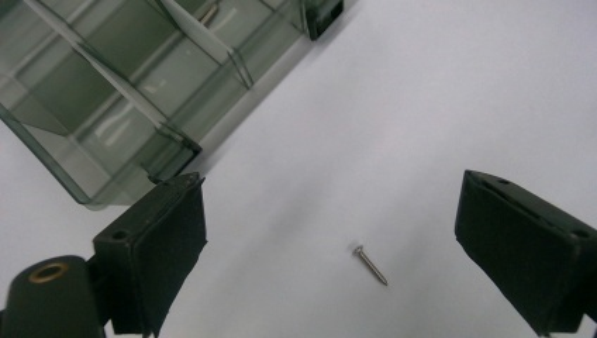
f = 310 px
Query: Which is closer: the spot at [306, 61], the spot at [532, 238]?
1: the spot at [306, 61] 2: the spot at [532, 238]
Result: 2: the spot at [532, 238]
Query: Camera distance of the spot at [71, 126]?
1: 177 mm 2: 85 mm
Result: 1: 177 mm
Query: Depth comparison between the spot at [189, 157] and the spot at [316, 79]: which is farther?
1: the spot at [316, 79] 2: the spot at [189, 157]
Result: 1: the spot at [316, 79]
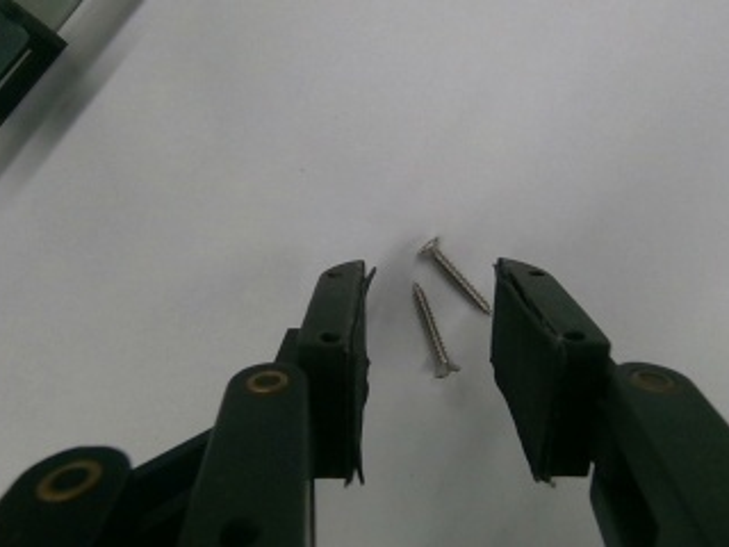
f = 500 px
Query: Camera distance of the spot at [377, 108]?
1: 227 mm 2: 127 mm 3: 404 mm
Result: 2: 127 mm
